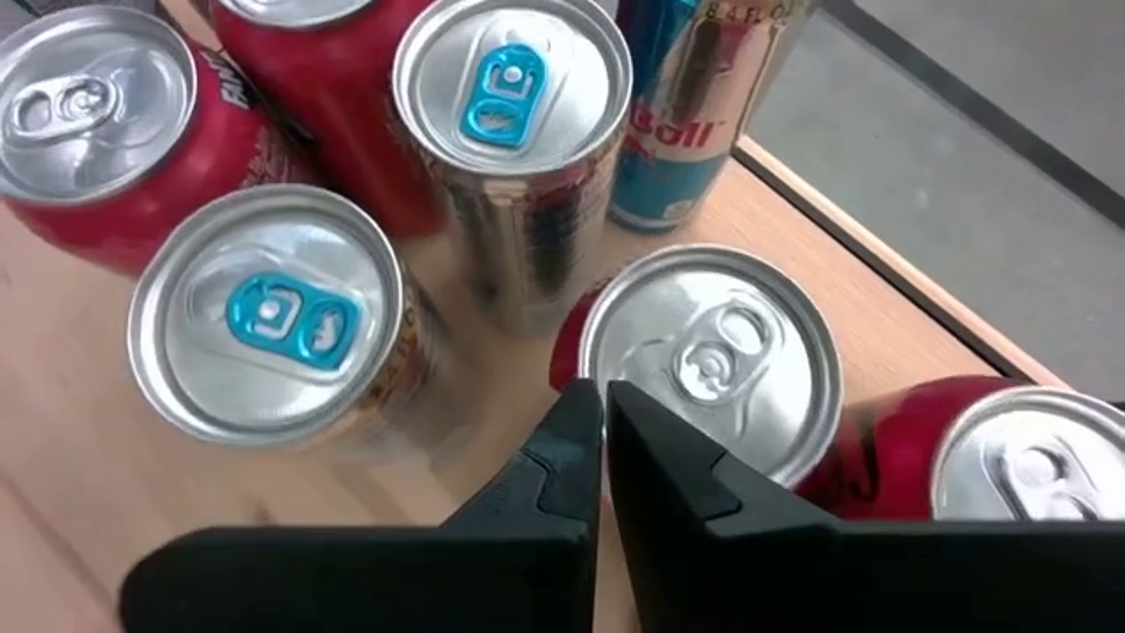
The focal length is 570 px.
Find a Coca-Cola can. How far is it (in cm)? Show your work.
Position in the image: (705, 327)
Edges: (590, 293), (840, 402)
Size in the image = √((840 − 590)² + (402 − 293)²) = 273 px
True size ≈ 5.8 cm
Depth = focal length × true size ÷ size in the image = 570 × 5.8 ÷ 273 = 12.1 cm
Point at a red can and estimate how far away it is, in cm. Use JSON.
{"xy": [137, 132], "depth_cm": 13.3}
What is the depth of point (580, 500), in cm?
6.3
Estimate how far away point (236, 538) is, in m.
0.04
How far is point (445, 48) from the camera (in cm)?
12.7
